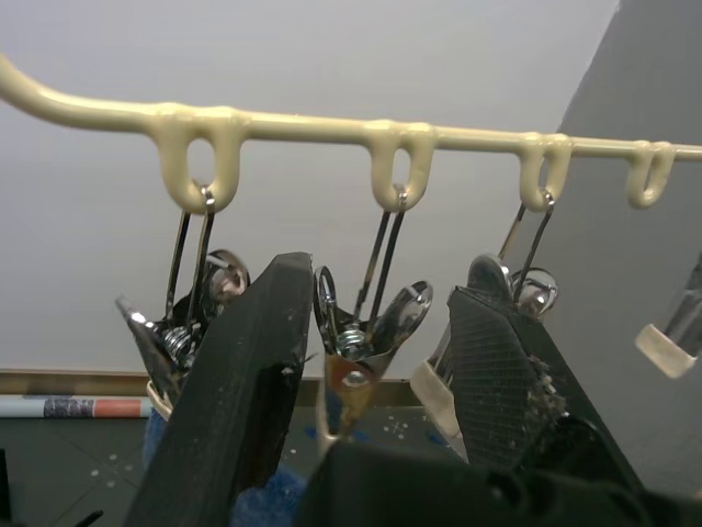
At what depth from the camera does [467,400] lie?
8.3 centimetres

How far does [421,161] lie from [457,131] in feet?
0.09

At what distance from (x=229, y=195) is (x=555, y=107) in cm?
86.1

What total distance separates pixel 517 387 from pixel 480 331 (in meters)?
0.02

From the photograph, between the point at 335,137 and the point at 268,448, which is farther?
the point at 335,137

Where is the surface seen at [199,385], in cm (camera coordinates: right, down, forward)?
(-2.1, 1.7, 6.1)

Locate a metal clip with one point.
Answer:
(357,357)

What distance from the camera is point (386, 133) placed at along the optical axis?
0.12m

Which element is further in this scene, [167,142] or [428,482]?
[167,142]

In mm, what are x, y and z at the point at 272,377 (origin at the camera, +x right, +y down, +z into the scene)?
(-12, 17, 64)

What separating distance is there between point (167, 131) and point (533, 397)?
3.43 inches

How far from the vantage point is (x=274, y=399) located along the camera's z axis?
6.6cm

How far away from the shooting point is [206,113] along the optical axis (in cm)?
9.8

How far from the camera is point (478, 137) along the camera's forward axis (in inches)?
5.93

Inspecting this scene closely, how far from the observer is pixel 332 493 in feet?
0.14

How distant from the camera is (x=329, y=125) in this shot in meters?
0.11

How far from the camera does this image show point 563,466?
62 mm

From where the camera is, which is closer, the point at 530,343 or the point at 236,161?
the point at 530,343
